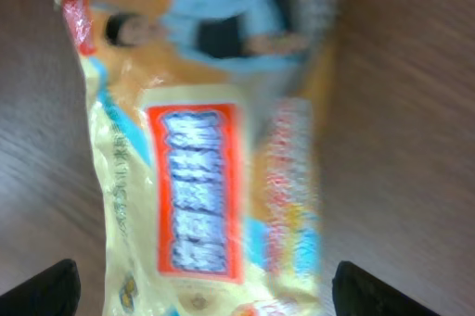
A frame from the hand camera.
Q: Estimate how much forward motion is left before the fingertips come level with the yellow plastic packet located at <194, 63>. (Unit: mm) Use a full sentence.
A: The remaining forward travel before the fingers are even with the yellow plastic packet located at <194, 63> is 57mm.
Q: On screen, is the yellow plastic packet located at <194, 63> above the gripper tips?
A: Yes.
